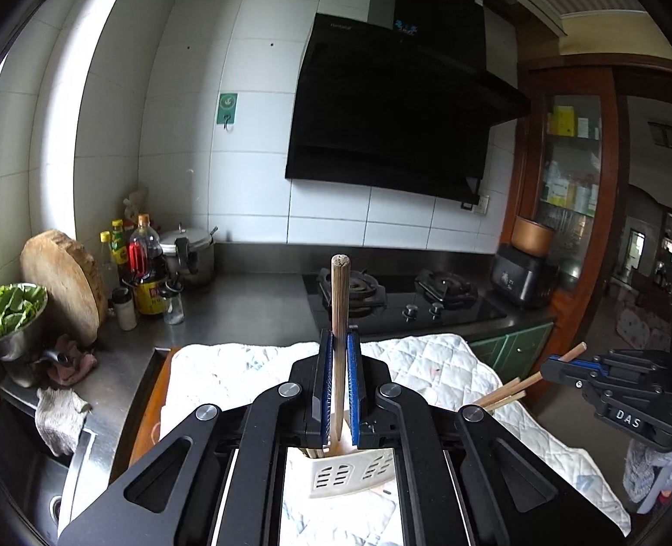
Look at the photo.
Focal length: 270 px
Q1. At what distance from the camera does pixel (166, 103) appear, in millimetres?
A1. Approximately 733 mm.

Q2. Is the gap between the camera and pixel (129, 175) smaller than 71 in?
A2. Yep

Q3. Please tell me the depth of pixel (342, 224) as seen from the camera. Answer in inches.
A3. The camera is 43.5 in from pixel (342, 224).

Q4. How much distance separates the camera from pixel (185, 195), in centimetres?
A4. Close to 90.0 cm.

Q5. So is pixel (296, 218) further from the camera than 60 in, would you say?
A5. Nope

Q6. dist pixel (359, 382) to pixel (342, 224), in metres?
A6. It's about 1.049 m.

